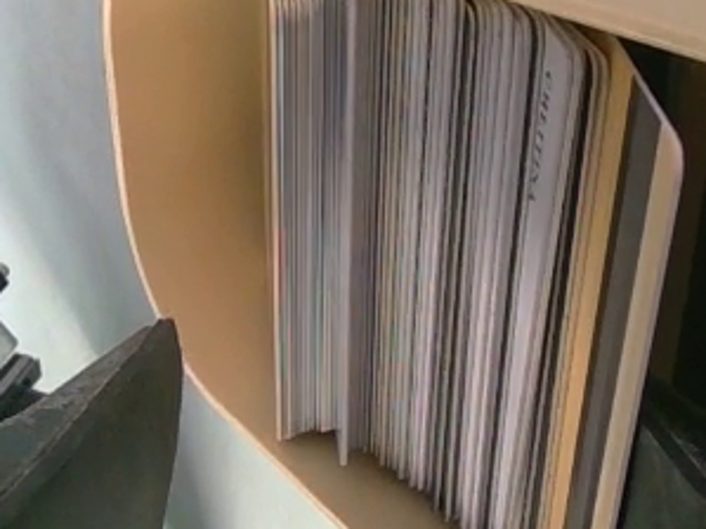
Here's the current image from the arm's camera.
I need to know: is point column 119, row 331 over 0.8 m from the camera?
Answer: no
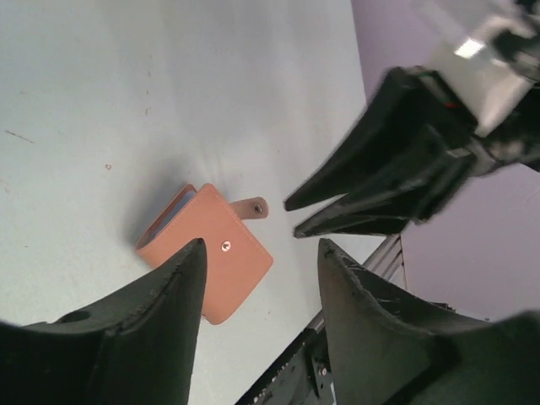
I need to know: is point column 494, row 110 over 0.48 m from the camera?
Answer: no
